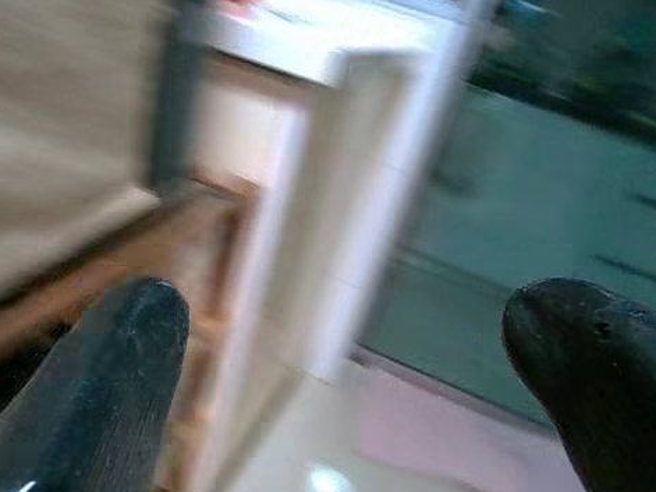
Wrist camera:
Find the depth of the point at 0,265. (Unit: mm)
Roughly 311 mm
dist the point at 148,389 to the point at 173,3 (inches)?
Roughly 15.3 in
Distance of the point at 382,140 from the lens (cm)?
Roughly 108.9 cm
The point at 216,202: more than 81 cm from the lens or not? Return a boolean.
False
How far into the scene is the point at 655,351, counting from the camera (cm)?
Roughly 7.0 cm
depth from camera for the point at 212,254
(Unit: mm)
Roughly 678 mm
